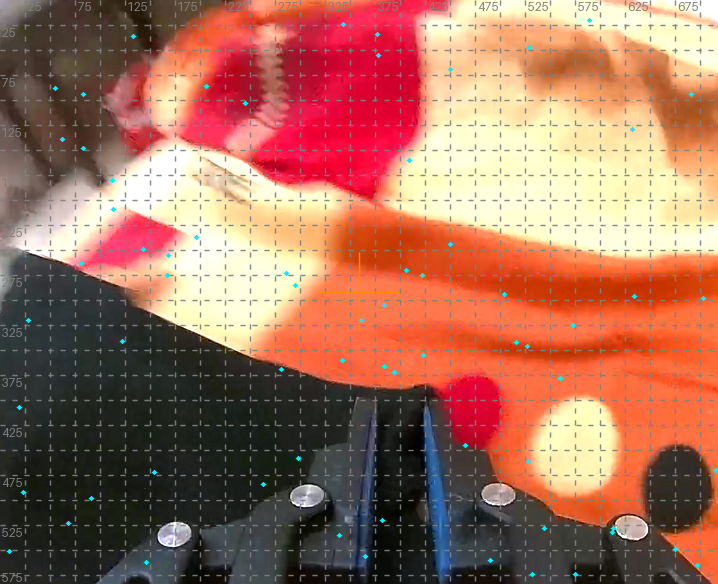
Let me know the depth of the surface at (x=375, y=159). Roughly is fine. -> about 23 centimetres
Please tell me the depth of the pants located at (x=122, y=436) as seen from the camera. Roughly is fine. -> about 12 centimetres
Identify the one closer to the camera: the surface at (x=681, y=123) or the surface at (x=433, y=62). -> the surface at (x=681, y=123)
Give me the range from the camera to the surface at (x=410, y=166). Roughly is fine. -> about 22 centimetres
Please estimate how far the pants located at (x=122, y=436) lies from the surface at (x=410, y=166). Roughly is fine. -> about 19 centimetres
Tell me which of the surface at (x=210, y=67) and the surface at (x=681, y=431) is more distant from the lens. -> the surface at (x=210, y=67)
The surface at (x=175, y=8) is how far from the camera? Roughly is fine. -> about 154 centimetres
